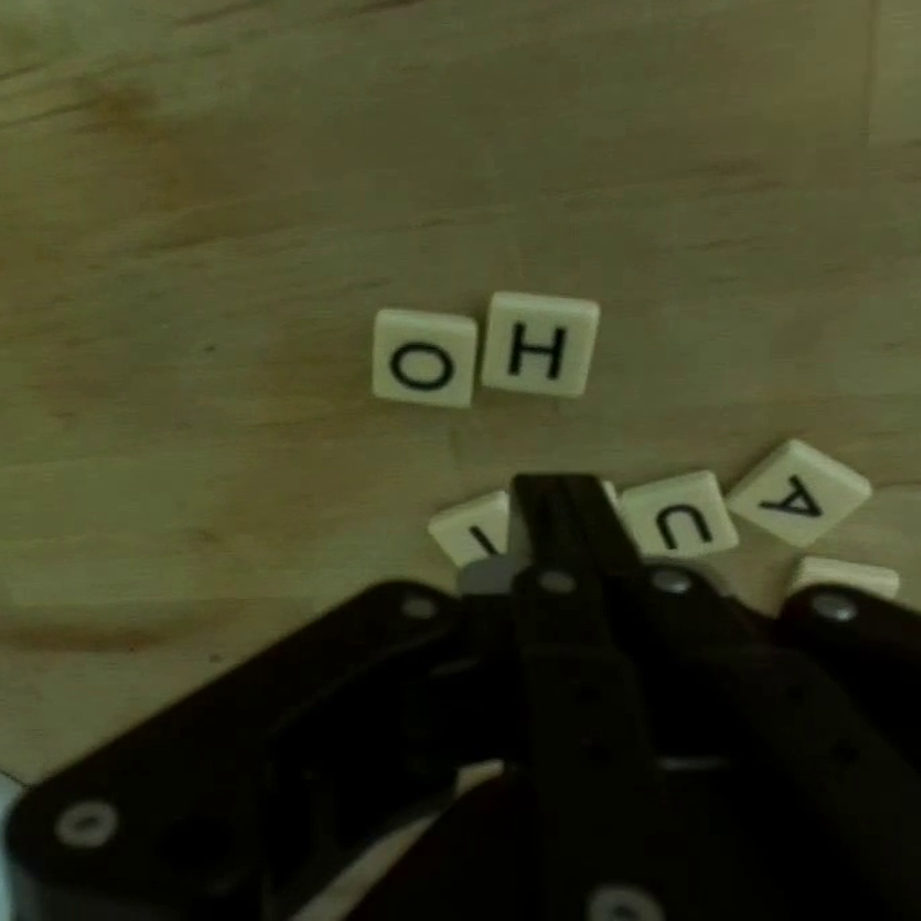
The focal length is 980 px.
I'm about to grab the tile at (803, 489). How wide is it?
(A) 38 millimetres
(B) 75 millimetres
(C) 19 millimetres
(C)

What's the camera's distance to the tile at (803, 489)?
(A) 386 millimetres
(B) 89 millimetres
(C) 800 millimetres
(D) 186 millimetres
(D)

